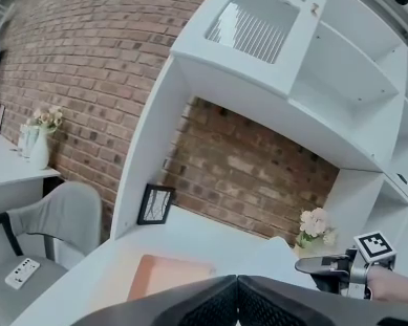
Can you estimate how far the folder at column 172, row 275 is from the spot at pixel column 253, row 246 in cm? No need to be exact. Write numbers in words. thirty-eight centimetres
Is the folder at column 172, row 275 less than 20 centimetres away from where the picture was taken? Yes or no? no
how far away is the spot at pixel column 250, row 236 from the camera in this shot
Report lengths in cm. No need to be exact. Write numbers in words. fifty-eight centimetres
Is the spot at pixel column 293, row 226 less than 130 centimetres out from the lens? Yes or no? yes
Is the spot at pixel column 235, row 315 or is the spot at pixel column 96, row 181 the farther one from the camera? the spot at pixel column 96, row 181
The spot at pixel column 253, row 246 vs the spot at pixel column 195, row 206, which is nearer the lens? the spot at pixel column 253, row 246
